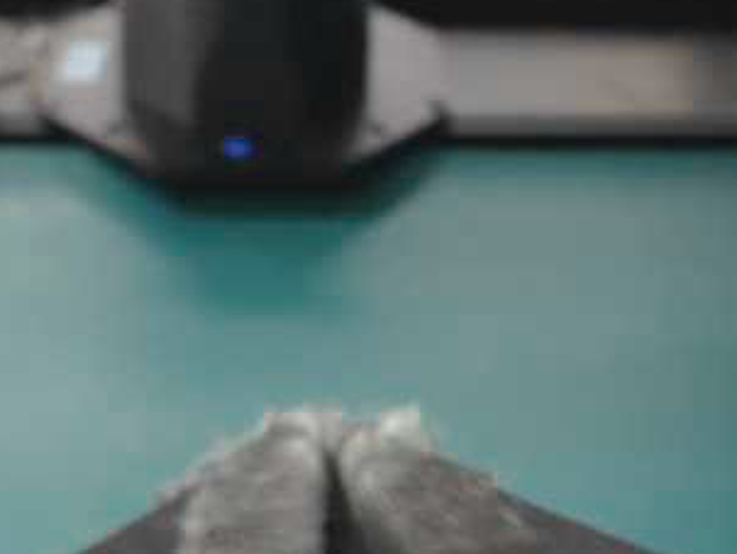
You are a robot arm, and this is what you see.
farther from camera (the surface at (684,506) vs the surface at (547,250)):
the surface at (547,250)
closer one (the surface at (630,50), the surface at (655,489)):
the surface at (655,489)
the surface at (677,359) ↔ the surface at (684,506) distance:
94 millimeters
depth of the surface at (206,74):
753 millimeters
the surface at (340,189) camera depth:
782 millimeters
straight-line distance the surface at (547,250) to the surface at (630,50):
211 millimeters
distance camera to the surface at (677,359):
685 millimeters
